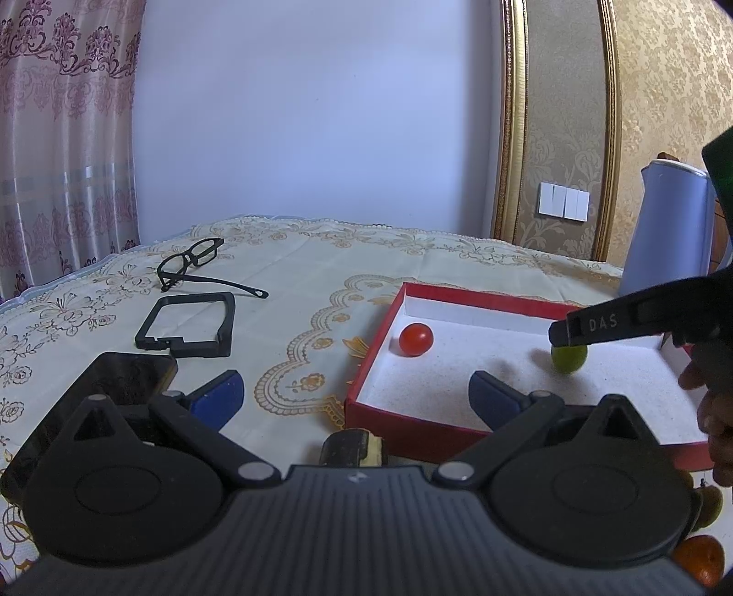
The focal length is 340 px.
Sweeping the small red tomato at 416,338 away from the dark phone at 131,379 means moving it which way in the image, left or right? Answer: Right
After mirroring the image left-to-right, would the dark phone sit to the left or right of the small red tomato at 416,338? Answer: Right
